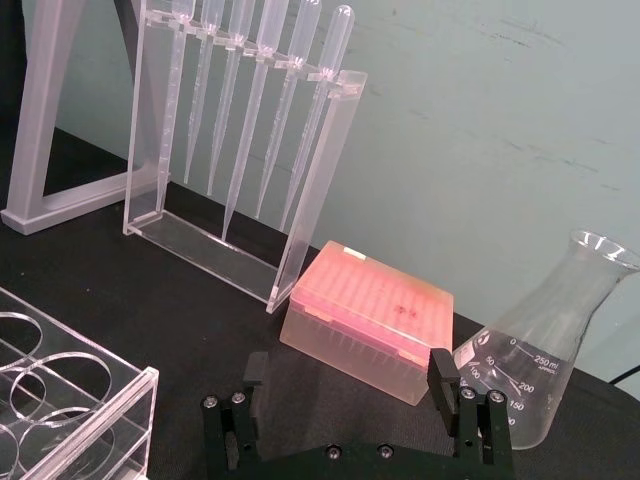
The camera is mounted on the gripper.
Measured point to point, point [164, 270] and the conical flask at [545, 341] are 285 mm apart.
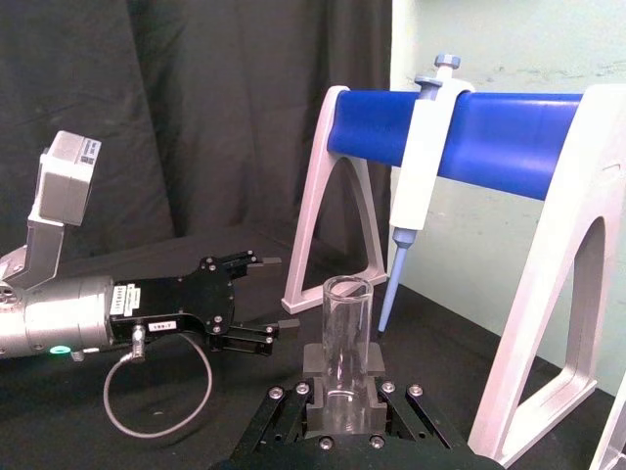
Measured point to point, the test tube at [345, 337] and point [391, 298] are 217 mm apart.
